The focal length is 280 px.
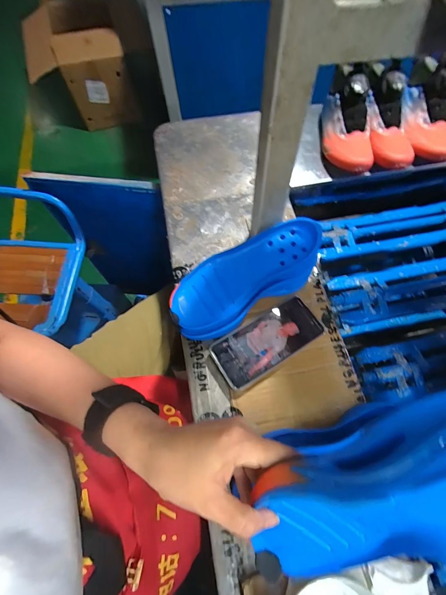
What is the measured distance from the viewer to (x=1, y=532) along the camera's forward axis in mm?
153

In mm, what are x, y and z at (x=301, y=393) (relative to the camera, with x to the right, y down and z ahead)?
(113, 139, 374)

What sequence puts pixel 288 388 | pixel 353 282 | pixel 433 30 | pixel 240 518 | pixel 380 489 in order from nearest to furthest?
pixel 380 489 → pixel 240 518 → pixel 433 30 → pixel 288 388 → pixel 353 282

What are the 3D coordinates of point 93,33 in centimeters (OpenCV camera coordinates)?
(-66.0, -134.4, 161.6)

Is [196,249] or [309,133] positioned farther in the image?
[309,133]

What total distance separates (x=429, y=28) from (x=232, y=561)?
563mm

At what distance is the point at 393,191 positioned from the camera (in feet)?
2.007

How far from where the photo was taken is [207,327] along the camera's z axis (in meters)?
0.386

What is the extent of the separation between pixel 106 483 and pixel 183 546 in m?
0.149

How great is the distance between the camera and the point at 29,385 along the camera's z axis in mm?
270

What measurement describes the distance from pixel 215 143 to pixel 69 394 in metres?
0.562

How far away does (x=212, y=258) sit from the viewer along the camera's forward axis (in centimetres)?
41.3

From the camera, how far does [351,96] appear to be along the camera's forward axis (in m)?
0.528

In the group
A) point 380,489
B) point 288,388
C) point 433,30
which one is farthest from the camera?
point 288,388

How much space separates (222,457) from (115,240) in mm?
814

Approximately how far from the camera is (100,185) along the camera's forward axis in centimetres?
68.6

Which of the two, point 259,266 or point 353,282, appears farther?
point 353,282

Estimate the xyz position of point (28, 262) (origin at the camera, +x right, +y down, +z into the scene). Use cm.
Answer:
(-50.5, -8.1, 77.3)

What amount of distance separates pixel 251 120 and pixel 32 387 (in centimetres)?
66.0

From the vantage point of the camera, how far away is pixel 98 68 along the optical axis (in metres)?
1.753

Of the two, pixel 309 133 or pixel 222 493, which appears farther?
pixel 309 133

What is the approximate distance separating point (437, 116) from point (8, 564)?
0.829m

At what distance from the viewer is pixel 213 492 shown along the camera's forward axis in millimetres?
187
